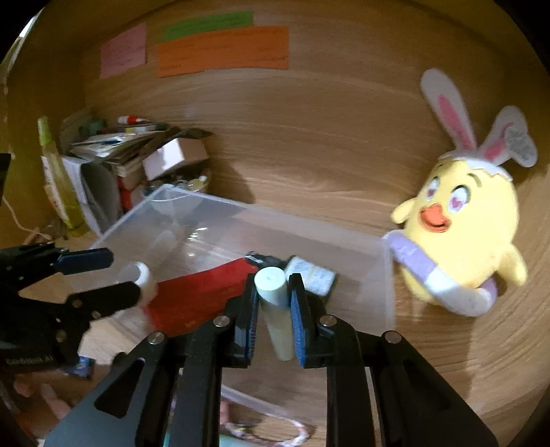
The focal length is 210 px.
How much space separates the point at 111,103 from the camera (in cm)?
28.0

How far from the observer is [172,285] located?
0.608 feet

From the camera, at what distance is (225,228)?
0.239m

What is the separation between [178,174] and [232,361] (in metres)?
0.279

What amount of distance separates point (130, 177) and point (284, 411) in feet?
1.070

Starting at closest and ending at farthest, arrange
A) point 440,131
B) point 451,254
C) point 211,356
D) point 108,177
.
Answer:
point 211,356 → point 451,254 → point 440,131 → point 108,177

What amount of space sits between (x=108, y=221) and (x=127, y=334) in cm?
18.3

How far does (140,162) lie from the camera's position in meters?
0.262

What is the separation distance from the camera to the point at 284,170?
0.989ft

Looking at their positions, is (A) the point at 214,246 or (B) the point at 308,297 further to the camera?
(A) the point at 214,246

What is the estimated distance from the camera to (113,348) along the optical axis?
0.146 metres

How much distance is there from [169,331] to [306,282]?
128 mm

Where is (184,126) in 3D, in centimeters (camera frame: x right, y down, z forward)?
(-13.9, -16.3, 29.2)

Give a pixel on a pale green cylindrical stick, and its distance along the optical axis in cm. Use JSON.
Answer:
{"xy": [275, 303], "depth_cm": 10.5}

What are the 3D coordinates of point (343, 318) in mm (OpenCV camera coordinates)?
(75, 92, 195)

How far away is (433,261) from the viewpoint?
0.496 ft

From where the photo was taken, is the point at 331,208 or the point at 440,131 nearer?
the point at 440,131

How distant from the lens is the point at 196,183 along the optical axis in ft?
0.910
